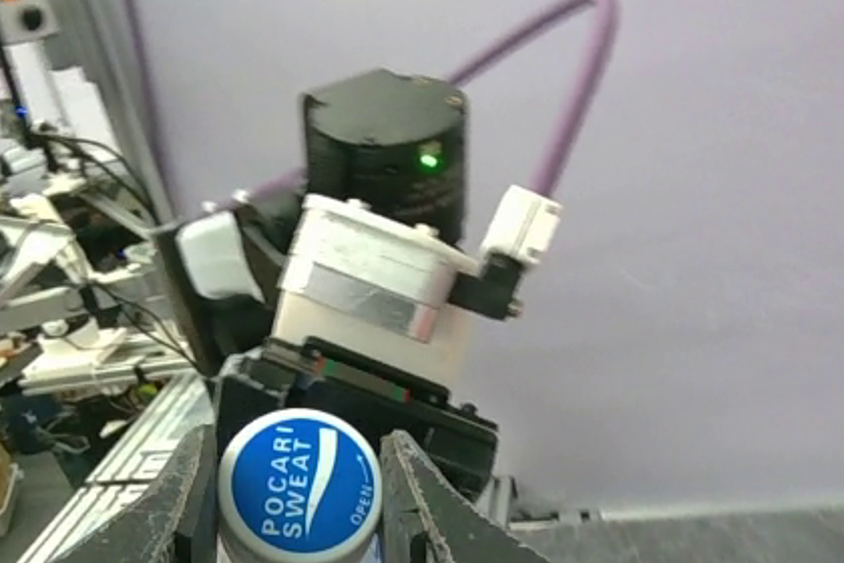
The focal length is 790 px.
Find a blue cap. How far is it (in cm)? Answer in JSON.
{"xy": [298, 471], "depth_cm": 13.1}
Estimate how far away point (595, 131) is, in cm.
66.9
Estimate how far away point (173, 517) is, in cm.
10.2
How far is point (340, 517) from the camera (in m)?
0.129
